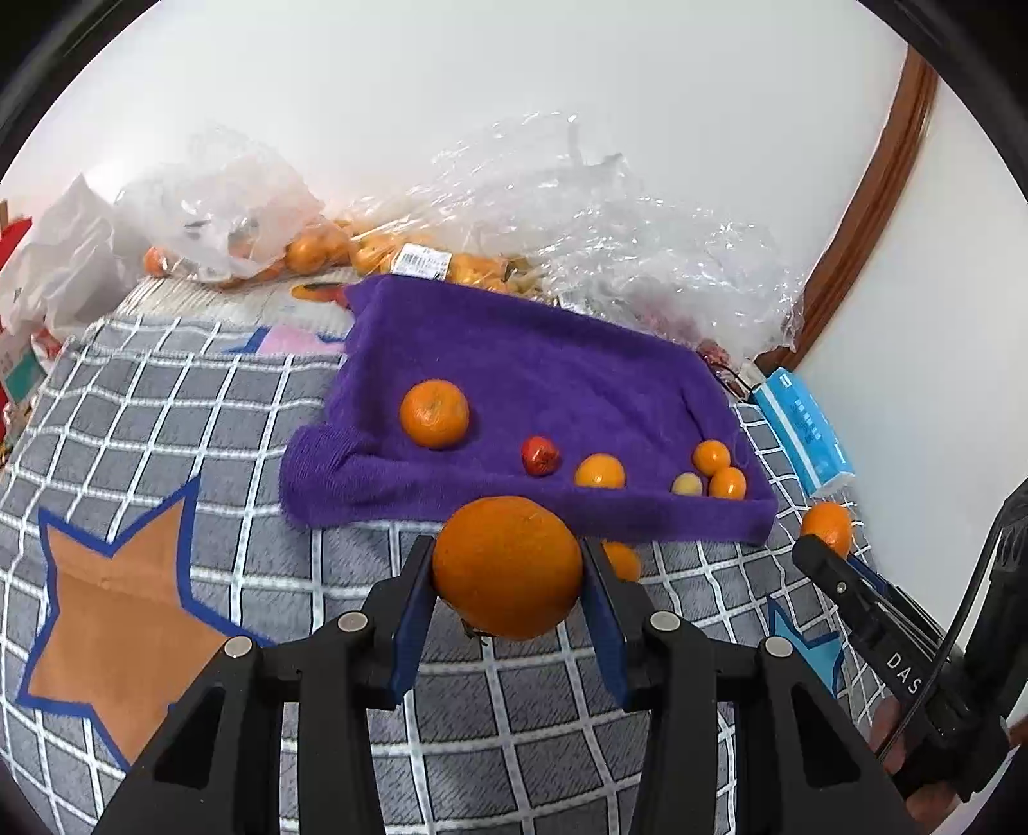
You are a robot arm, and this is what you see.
### If I put my fingers on the left side of the small red fruit located at (540, 459), from the camera's view, are they between the small red fruit located at (540, 459) and the blue tissue pack located at (808, 439)?
a) no
b) yes
a

### To put a marker next to the small red fruit located at (540, 459) on the side farthest from the blue tissue pack located at (808, 439), should it go on the right or left of the small red fruit located at (540, 459) in the photo?
a) left
b) right
a

### If a sensor reports each object's distance from the lens in meters, which reading would be lower, the small red fruit located at (540, 459) or the blue tissue pack located at (808, 439)?
a) the small red fruit
b) the blue tissue pack
a

